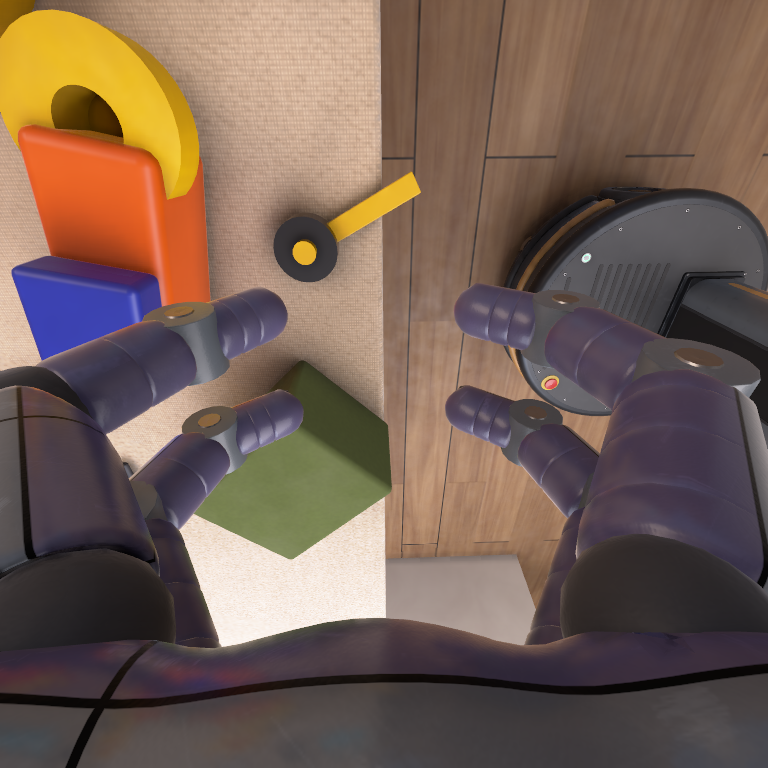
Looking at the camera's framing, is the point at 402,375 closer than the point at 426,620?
Yes

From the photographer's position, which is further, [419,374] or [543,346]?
[419,374]

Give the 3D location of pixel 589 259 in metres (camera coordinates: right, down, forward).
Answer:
(0.457, -0.277, 0.808)

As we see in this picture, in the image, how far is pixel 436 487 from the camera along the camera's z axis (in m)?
1.593

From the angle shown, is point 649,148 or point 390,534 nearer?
point 649,148

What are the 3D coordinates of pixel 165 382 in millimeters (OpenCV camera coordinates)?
(-57, 0, 96)

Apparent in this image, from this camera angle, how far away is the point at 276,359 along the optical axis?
0.404 meters

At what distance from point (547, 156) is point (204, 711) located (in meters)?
1.162

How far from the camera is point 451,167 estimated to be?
0.930 m

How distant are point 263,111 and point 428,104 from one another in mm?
755

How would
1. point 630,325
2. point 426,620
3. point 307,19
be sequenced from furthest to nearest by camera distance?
point 426,620, point 307,19, point 630,325

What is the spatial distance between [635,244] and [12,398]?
1004 mm

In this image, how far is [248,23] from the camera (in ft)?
0.840

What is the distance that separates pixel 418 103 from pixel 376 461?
887mm

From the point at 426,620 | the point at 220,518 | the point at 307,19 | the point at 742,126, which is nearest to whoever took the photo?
the point at 307,19

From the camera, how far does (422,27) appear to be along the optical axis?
0.785 metres

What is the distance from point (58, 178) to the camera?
22.7 cm

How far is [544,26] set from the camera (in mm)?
790

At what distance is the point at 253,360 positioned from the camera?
404 mm

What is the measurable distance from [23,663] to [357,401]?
1.313 ft

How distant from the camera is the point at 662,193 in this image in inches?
29.64

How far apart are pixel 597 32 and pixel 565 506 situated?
1.138 metres

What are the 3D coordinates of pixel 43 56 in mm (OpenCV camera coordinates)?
(-191, -184, 204)
